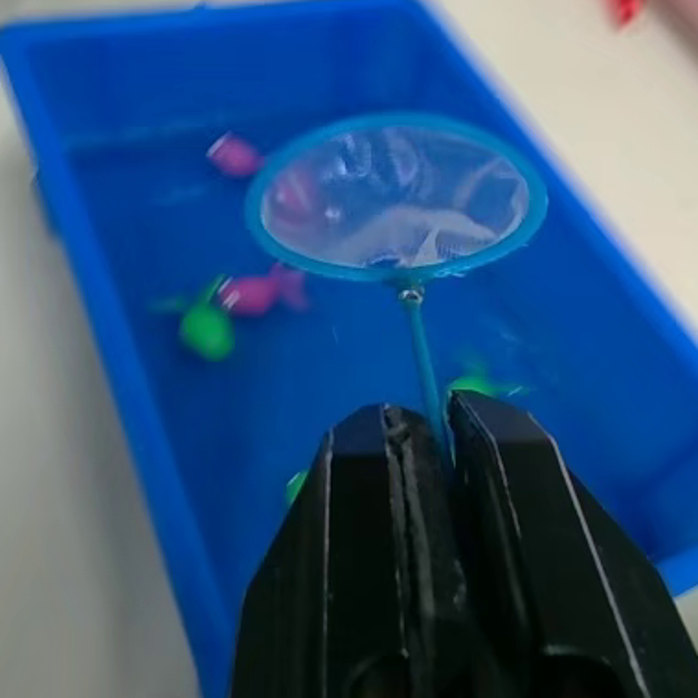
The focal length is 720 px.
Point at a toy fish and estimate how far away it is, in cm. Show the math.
Pixel: (204, 329)
Edge pixels: (193, 303), (216, 359)
Span in the image = √((216 − 193)² + (359 − 303)²) = 61 px
Actual span ≈ 2.5 cm
Depth = focal length × actual span / span in the image = 720 × 2.5 / 61 = 29.5 cm
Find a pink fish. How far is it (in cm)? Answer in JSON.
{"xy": [248, 296], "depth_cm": 29.3}
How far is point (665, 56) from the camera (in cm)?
51.4
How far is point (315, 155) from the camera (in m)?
0.201
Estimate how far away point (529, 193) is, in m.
0.186
